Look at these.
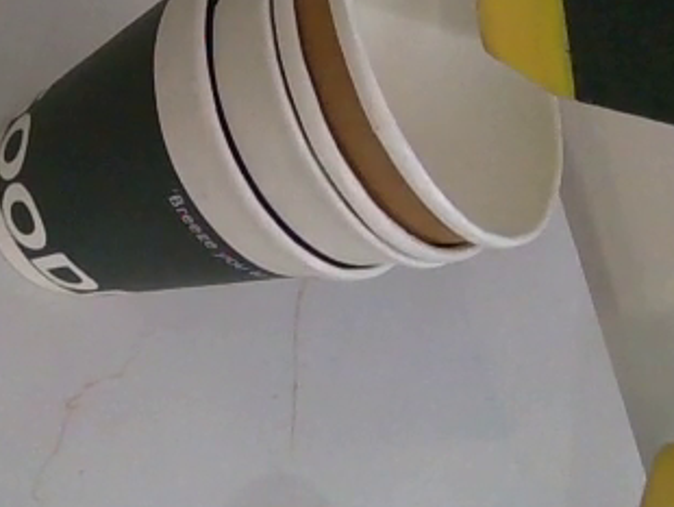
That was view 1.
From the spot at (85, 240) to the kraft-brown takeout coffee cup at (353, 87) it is 95 millimeters.
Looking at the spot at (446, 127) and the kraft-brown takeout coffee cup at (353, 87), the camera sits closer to the kraft-brown takeout coffee cup at (353, 87).
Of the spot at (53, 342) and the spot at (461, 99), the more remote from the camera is the spot at (53, 342).
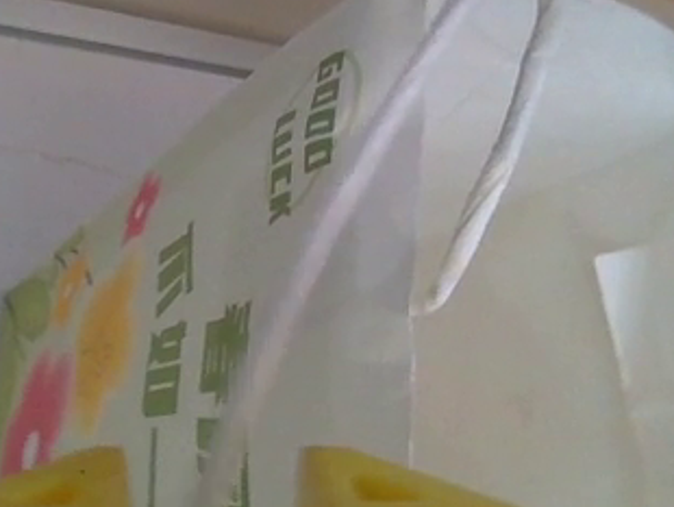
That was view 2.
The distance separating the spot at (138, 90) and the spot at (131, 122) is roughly 20 millimeters.
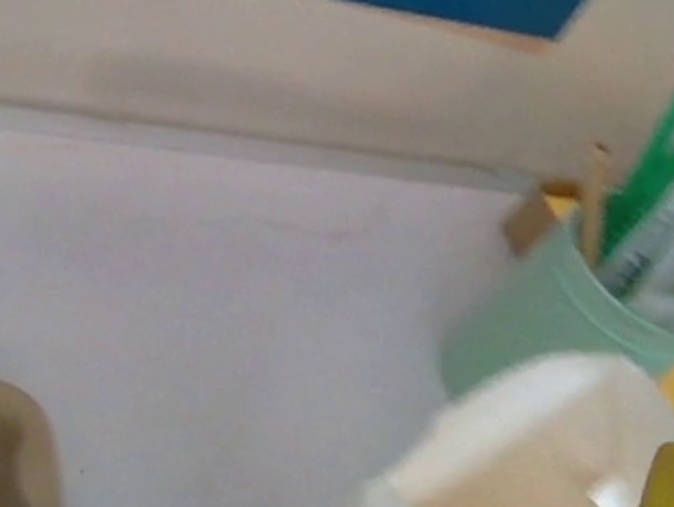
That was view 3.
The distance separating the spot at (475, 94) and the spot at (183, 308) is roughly 311 millimeters.
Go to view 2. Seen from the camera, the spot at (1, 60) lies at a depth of 386 millimeters.
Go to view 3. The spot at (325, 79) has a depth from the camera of 671 millimeters.
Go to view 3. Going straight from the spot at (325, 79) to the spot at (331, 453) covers 288 millimeters.
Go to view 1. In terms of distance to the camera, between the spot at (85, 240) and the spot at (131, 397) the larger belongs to the spot at (131, 397).
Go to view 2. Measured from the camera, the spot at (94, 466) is 84 millimeters away.
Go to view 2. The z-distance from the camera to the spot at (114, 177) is 407 millimeters.
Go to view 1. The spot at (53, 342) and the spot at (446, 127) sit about 143 millimeters from each other.
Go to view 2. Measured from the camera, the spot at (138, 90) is 431 millimeters away.
